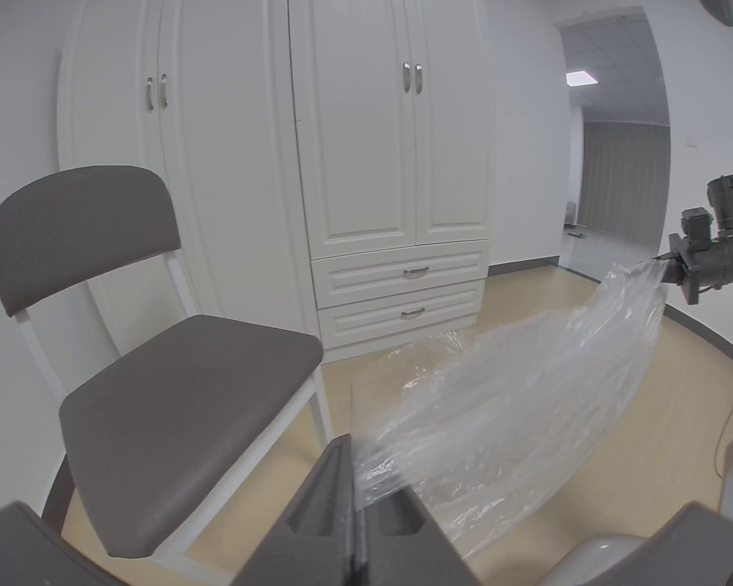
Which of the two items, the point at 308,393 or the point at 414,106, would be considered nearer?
the point at 308,393

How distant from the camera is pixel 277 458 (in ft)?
1.917

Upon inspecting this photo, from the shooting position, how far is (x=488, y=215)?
0.993 m

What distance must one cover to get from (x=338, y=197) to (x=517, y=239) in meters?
1.735

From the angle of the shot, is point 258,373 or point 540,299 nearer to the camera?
point 258,373

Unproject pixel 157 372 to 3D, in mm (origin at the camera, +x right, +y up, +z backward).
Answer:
(-331, -120, -298)

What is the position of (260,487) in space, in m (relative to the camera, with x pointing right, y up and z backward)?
(-0.276, -0.512, -0.496)

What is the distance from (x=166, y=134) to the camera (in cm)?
50.8

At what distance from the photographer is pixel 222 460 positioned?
187mm

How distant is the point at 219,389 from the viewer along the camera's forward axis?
27.3 centimetres

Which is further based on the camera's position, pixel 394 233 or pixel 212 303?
pixel 394 233

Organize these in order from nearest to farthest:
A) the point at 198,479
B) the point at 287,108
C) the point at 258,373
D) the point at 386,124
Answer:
the point at 198,479 → the point at 258,373 → the point at 287,108 → the point at 386,124

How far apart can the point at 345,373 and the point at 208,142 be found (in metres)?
0.921

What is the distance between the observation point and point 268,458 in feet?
1.923

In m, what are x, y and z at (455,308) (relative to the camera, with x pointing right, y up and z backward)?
(0.416, -0.067, -1.116)

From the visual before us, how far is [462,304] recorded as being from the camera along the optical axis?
3.695ft

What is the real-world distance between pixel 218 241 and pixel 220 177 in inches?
7.58

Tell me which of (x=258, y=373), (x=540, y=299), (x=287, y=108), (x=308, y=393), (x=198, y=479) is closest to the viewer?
(x=198, y=479)

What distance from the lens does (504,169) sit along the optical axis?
1578 millimetres

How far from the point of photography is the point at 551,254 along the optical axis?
2102mm

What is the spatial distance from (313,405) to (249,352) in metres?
0.159

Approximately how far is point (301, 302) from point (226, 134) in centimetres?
58.9

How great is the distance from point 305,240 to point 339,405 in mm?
566
